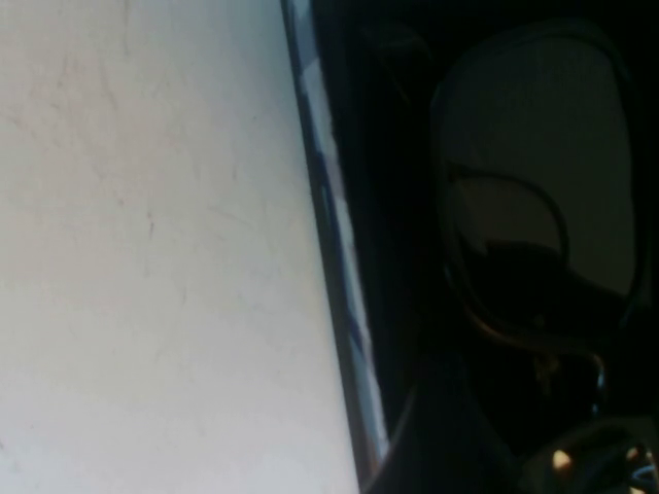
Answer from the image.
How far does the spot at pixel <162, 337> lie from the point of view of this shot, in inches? 6.2 in.
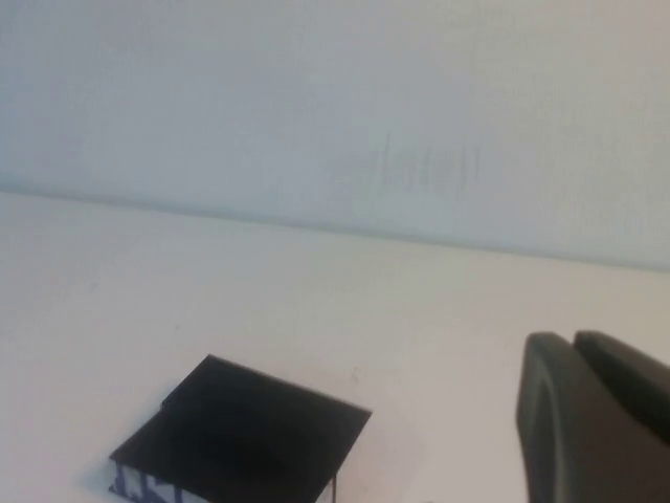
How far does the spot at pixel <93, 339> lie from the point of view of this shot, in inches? 26.8 in.
